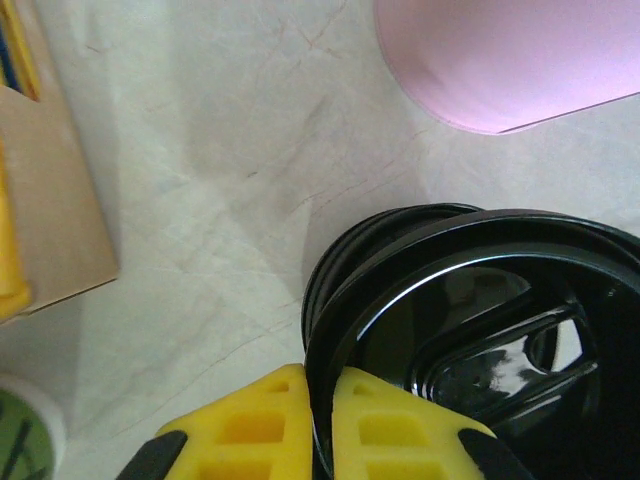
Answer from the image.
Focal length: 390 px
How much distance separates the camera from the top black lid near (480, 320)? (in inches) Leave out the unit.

4.1

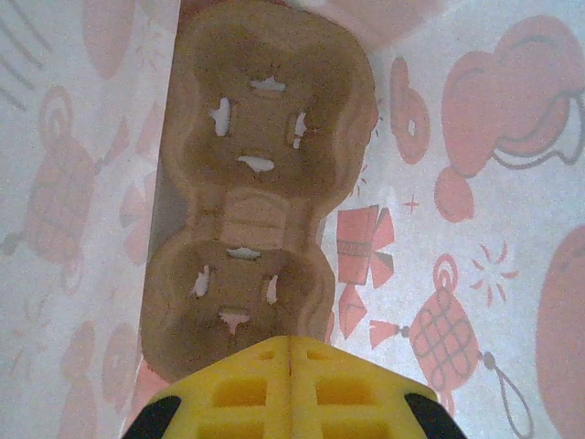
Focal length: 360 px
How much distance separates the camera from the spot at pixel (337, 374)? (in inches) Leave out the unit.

2.8

